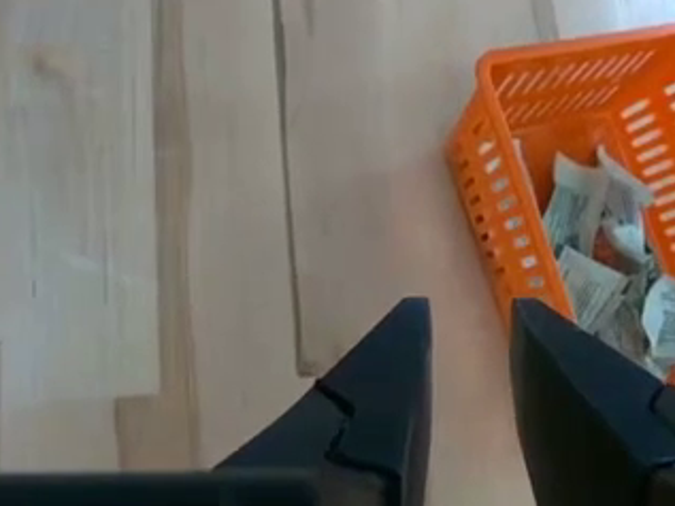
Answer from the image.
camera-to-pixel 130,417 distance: 22.2 cm
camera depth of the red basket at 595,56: 24.1 cm
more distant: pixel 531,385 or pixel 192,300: pixel 192,300
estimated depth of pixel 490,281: 26.3 cm
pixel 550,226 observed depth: 27.2 cm
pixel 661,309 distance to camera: 26.4 cm
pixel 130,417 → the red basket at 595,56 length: 19.9 cm
